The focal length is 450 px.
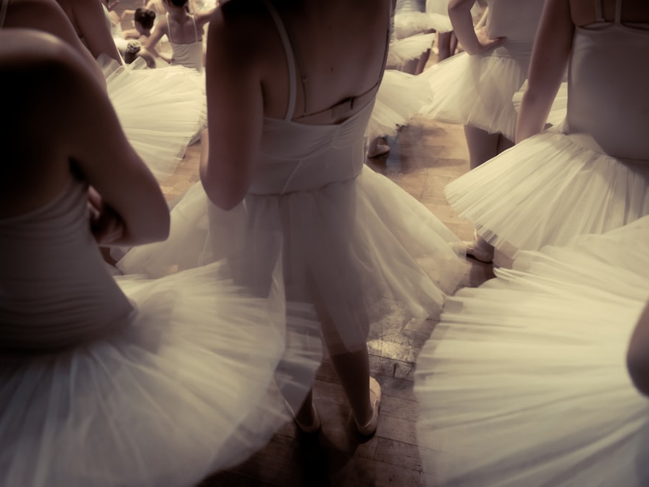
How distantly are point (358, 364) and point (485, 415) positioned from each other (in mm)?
560

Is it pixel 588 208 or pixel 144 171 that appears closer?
pixel 144 171

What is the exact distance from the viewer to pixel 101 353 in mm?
803

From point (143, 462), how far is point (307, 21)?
773 mm

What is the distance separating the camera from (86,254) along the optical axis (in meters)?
0.74

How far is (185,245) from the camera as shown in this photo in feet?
4.05

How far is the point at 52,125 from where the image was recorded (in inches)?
22.9

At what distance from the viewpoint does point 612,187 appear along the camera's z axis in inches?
44.6

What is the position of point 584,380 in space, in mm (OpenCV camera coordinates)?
(407, 214, 705)

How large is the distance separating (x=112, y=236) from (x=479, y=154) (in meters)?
1.82

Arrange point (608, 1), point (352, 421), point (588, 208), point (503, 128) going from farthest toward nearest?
point (503, 128)
point (352, 421)
point (588, 208)
point (608, 1)

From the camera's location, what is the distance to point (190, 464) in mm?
758

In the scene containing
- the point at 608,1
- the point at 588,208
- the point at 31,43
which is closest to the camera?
the point at 31,43

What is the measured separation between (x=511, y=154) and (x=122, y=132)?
110cm

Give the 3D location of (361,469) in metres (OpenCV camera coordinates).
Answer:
(0.11, 0.69, 1.40)

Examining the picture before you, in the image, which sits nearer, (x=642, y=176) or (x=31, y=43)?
(x=31, y=43)

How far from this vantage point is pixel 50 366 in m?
0.77

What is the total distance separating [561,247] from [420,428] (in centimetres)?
51

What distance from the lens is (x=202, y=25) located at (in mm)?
3412

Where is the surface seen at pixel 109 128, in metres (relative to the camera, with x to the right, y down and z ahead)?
(-0.30, -0.16, 0.64)

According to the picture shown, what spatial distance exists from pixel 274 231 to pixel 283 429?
0.78m

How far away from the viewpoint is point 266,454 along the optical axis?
4.73 feet

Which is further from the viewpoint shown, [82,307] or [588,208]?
[588,208]
